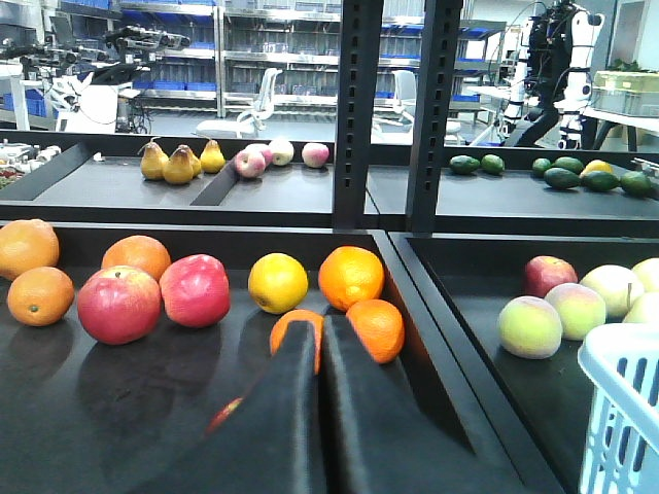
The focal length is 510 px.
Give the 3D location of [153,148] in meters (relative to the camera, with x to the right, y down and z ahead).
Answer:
(-0.441, -0.205, 1.368)

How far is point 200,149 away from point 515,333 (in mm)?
1176

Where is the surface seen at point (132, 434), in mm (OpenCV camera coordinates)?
(-178, 200, 490)

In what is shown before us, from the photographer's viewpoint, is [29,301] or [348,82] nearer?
[29,301]

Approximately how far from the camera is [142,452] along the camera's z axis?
18.52 inches

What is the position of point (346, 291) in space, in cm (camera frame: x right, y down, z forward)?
(3.8, 9.1, 69.8)

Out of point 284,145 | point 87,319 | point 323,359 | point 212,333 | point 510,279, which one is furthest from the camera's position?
point 284,145

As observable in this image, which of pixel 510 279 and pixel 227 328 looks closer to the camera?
pixel 227 328

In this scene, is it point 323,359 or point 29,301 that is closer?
point 323,359

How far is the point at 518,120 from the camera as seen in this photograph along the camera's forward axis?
2.822 metres

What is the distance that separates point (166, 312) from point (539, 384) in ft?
1.597

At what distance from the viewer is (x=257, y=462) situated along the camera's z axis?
0.064 metres

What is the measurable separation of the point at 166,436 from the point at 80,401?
11.0 cm

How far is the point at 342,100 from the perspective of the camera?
80.4 centimetres

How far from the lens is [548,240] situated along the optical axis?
86.4 centimetres

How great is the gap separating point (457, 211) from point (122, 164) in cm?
98.0

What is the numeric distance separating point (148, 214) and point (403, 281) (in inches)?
19.67

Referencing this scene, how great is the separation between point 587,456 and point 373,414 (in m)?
0.421

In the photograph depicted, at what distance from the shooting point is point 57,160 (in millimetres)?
1359

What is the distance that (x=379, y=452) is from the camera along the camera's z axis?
6.8cm

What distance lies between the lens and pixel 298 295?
70.4 centimetres

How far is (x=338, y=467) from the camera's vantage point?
8.6cm

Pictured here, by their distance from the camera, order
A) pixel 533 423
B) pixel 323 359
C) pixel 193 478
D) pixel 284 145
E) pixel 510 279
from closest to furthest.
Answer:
1. pixel 193 478
2. pixel 323 359
3. pixel 533 423
4. pixel 510 279
5. pixel 284 145
